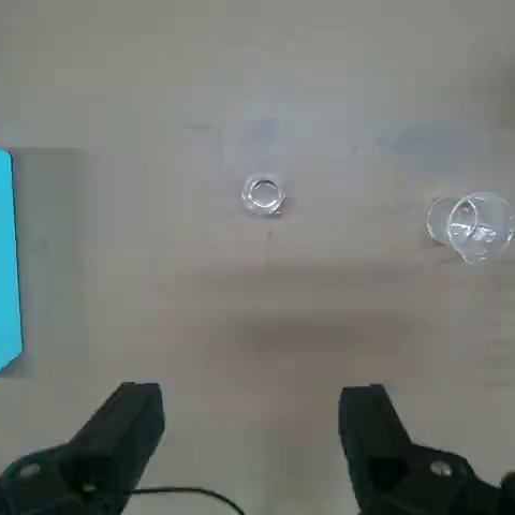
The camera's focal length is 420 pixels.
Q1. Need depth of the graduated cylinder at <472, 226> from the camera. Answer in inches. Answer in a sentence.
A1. Looking through the camera, the graduated cylinder at <472, 226> is about 22.4 inches away.

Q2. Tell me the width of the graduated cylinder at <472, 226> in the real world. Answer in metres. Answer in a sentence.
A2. The true width of the graduated cylinder at <472, 226> is 0.112 metres.

